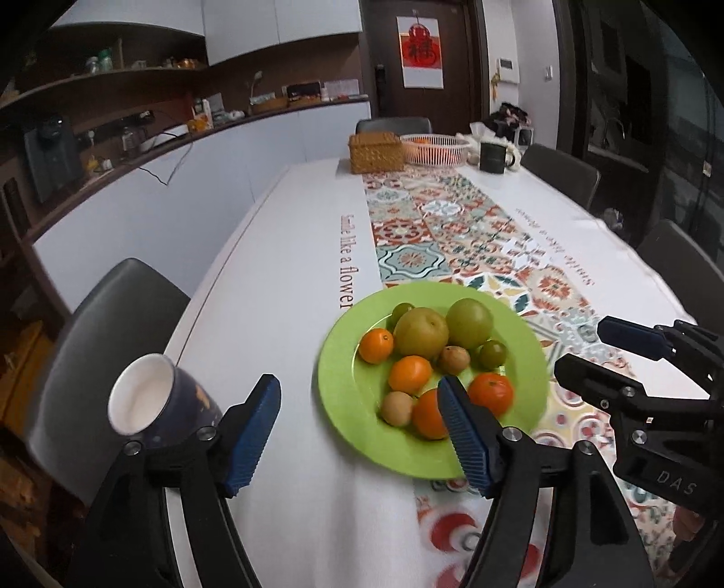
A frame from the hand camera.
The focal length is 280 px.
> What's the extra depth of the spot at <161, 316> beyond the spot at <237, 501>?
182 millimetres
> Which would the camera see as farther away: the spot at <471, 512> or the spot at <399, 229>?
the spot at <399, 229>
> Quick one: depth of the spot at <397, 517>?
162 millimetres
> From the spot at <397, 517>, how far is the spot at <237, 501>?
129 millimetres
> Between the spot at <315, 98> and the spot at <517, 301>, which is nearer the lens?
the spot at <517, 301>
